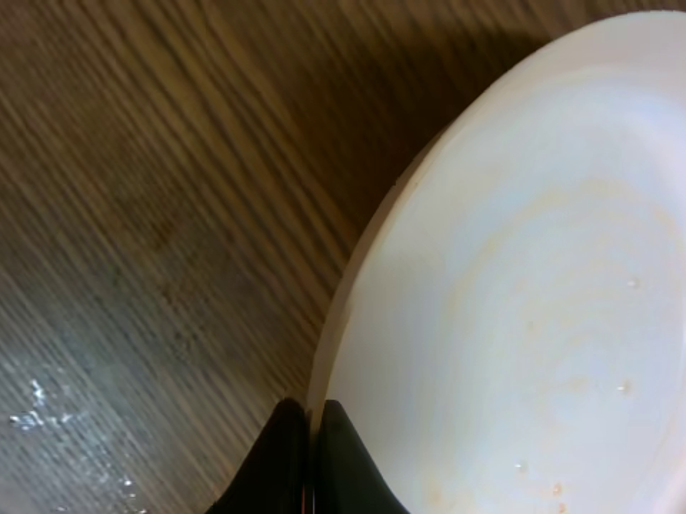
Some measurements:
- Measure the straight-line distance from the spot at pixel <293, 301> to the spot at pixel <190, 207>.
(1) 16.6 centimetres (2) 2.8 centimetres (3) 5.1 centimetres (4) 9.2 centimetres
- 3
- distance from the spot at pixel <80, 202> to the spot at pixel <172, 174>?
(1) 3.3 centimetres (2) 6.1 centimetres (3) 1.8 centimetres (4) 11.2 centimetres
- 1
- I need the actual distance from the spot at pixel <12, 320> to the spot at pixel <319, 280>, not the on-screen one.
(1) 24.5 centimetres (2) 11.2 centimetres
- 2
- what is distance of the spot at pixel <202, 354> to the camera
(1) 17.1 centimetres (2) 4.4 centimetres (3) 8.7 centimetres (4) 33.6 centimetres
- 1
